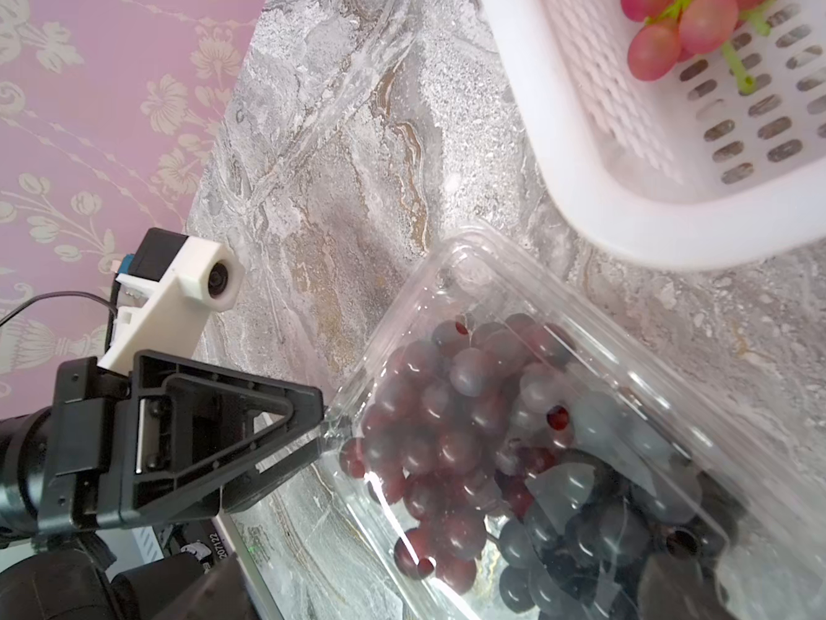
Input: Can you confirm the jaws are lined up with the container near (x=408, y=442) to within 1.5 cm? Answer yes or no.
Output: no
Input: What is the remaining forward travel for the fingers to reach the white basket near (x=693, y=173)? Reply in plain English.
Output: Looking down the gripper's axis, the fingertips are behind the white basket by 12.9 cm.
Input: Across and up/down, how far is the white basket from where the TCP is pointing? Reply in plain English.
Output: You point straight at the white basket after moving 10.9 cm right and 6.9 cm up.
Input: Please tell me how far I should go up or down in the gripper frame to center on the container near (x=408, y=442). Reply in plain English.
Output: The up/down offset of the container near (x=408, y=442) from the tool axis, in the tool frame, is 2.5 cm down.
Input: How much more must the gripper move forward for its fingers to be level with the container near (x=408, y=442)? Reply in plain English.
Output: The forward distance from the fingertips along the approach axis to the container near (x=408, y=442) is 7.8 cm.
